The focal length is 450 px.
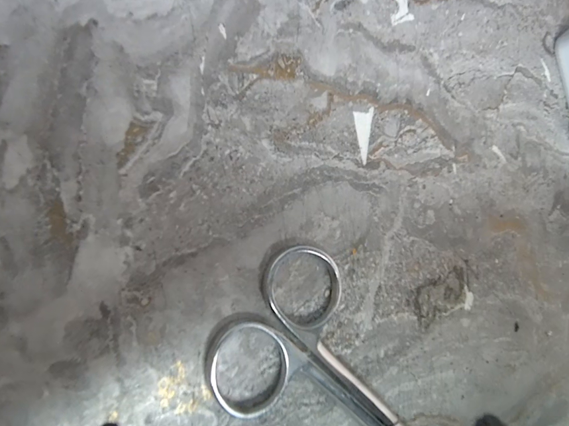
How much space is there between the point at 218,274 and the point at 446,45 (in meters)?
0.129

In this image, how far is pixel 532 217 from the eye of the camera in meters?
0.224

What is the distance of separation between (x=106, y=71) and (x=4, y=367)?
7.4 cm

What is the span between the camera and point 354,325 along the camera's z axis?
170 mm

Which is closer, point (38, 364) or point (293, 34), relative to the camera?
point (38, 364)

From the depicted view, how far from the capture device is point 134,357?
0.130m

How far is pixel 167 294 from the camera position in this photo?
13.3 cm

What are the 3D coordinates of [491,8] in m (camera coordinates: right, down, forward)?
(0.094, -0.087, 0.195)

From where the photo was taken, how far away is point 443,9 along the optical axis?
18.0 cm

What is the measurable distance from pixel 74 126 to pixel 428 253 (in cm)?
14.0

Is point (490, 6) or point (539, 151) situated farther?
point (539, 151)

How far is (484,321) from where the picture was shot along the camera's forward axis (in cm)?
21.1

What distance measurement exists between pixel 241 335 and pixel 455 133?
12.0 cm

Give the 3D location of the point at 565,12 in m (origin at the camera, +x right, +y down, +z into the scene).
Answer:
(0.148, -0.099, 0.225)

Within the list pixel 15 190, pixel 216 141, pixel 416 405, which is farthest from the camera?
pixel 416 405

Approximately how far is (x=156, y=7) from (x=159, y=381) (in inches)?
3.95

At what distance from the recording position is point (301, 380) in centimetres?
16.0

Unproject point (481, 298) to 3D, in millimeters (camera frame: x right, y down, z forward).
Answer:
(93, 37, 208)

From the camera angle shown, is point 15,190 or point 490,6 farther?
point 490,6

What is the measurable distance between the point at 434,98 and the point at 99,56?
129 mm

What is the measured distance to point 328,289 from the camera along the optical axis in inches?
6.41

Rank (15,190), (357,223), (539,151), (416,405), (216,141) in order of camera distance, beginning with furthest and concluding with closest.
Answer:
1. (539,151)
2. (416,405)
3. (357,223)
4. (216,141)
5. (15,190)

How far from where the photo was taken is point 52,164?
115 millimetres
